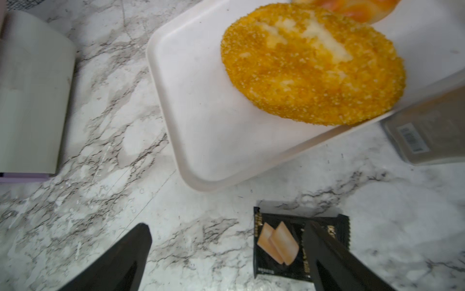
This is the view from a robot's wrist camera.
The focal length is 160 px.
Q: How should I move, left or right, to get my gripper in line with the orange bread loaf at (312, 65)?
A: Right
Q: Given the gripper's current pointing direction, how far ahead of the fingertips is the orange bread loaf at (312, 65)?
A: 6.7 centimetres
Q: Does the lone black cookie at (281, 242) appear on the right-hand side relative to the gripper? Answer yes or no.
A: Yes
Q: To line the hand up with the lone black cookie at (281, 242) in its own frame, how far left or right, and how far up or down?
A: Right by 4.7 centimetres and down by 4.6 centimetres
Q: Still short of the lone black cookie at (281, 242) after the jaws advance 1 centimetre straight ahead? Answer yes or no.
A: Yes
